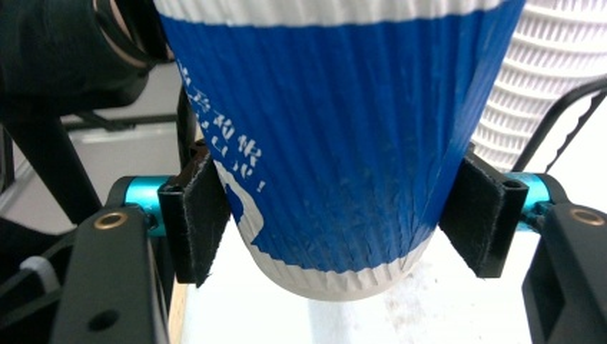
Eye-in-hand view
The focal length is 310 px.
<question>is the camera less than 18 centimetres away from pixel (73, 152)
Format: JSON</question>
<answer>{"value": false}</answer>
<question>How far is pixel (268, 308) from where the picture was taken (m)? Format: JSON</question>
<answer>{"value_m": 0.216}</answer>
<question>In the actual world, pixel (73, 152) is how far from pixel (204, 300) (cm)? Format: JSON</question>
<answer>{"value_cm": 31.9}</answer>
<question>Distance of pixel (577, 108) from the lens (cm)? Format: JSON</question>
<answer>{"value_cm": 19.5}</answer>
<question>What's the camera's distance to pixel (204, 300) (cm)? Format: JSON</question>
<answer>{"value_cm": 22.3}</answer>
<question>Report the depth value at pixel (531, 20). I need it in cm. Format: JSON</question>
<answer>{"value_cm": 16.8}</answer>
